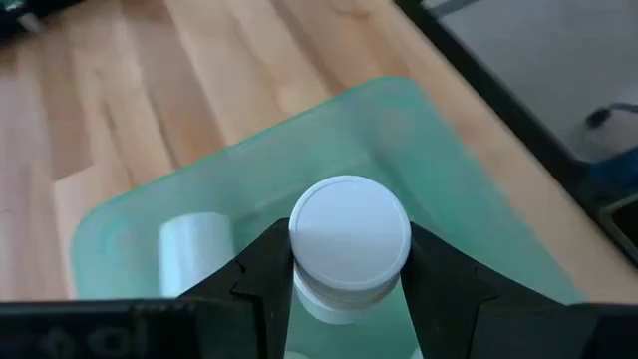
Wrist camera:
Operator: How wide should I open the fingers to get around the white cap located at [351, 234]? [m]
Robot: Roughly 0.033 m.
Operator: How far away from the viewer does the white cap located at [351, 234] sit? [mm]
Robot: 91 mm from the camera.
